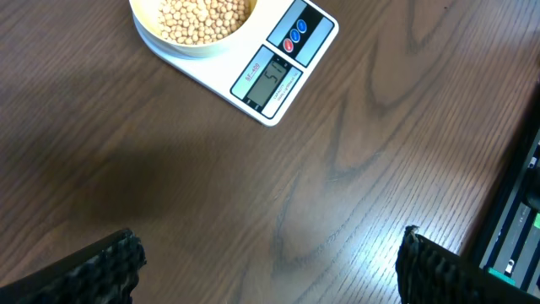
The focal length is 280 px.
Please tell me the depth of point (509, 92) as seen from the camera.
Approx. 33.4 cm.

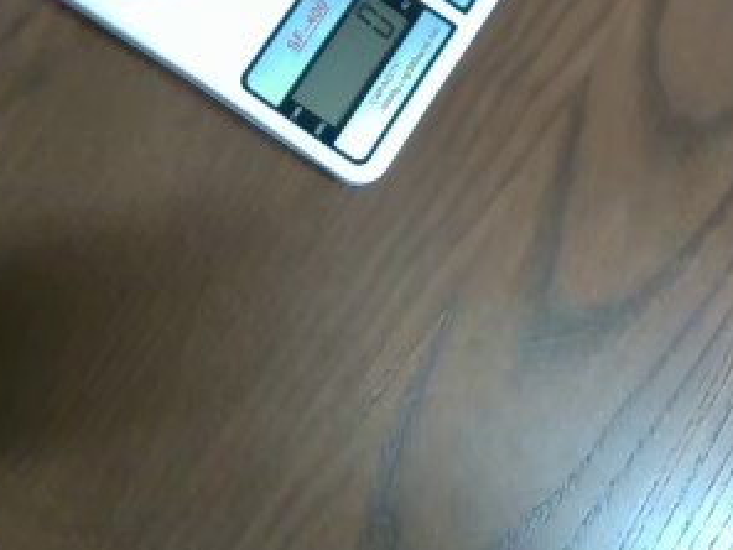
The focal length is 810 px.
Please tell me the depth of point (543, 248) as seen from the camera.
Approx. 31.0 cm.

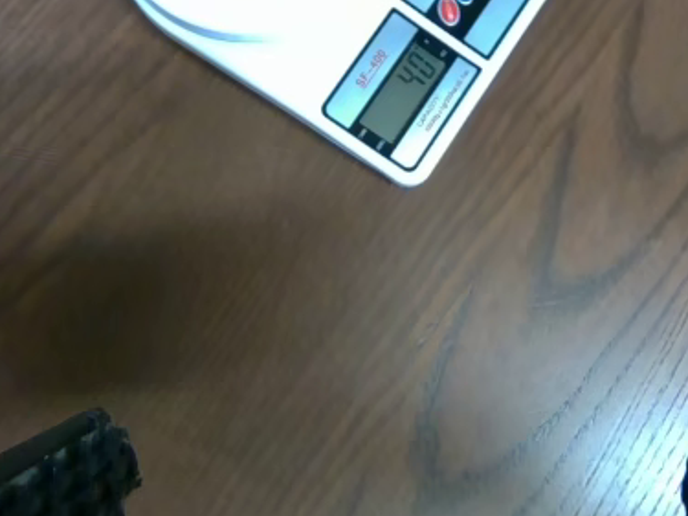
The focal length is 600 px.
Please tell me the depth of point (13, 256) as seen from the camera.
Approx. 31.8 cm.

